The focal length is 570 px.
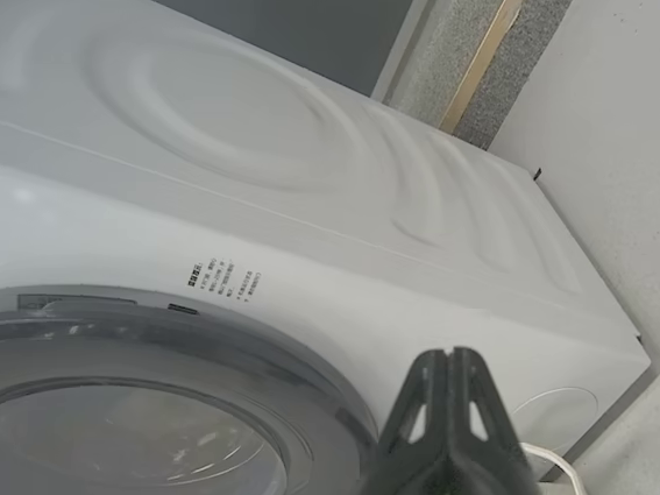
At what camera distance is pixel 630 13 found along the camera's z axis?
0.86 m

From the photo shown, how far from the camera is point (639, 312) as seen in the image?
2.078 feet

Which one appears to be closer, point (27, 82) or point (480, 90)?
point (27, 82)

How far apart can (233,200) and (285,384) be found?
0.15 meters

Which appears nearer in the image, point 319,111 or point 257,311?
point 257,311

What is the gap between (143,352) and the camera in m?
0.46

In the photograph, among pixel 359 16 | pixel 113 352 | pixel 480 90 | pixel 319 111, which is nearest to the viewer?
pixel 113 352

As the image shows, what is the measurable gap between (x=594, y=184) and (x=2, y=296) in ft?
2.35

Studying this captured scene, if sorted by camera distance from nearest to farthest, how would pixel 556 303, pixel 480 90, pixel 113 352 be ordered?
pixel 113 352 → pixel 556 303 → pixel 480 90

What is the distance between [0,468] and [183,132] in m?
0.39

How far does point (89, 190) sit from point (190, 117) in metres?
0.14

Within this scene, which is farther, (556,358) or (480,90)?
(480,90)

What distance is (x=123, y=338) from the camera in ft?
1.48

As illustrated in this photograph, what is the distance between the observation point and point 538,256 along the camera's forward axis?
25.42 inches

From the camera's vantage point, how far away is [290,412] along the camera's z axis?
1.723ft

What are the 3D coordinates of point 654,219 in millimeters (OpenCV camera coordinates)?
(400, -41, 663)

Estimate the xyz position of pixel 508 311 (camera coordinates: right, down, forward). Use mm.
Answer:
(164, 57, 514)

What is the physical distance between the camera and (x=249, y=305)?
48.9cm

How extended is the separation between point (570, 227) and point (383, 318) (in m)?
0.46

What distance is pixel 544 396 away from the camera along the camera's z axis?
1.873ft

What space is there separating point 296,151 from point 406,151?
0.19 metres

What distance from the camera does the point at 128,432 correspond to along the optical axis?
2.027ft

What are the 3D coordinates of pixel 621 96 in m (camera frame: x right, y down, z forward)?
(0.423, -0.227, 0.812)
